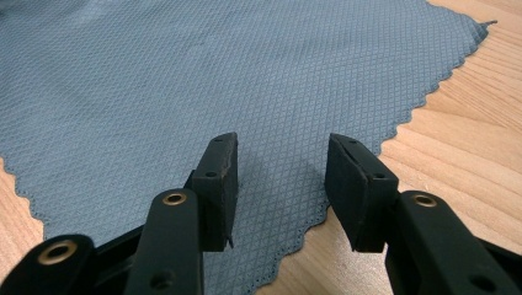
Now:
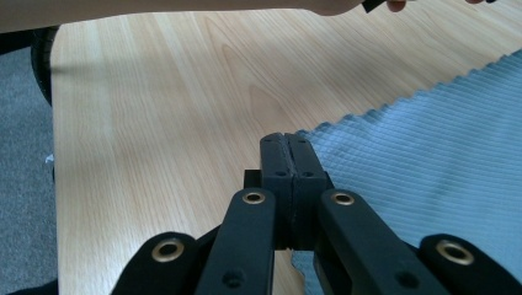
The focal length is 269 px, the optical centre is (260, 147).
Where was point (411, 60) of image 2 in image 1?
out of view
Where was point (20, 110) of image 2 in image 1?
out of view
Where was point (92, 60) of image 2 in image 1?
out of view
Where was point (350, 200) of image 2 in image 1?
on the gripper
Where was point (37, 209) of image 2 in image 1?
out of view
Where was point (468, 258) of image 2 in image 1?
on the gripper
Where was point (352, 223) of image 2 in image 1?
on the gripper
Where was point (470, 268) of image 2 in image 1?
on the gripper
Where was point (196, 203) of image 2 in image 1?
out of view
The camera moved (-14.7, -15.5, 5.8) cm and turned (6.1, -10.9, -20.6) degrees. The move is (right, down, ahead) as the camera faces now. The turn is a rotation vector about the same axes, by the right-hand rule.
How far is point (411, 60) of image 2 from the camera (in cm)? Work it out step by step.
In image 1: out of view, so can't triangulate
Depth by eye ~ 23.7 cm
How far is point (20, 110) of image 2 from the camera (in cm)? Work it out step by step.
In image 1: out of view, so can't triangulate
Depth by eye ~ 83.8 cm
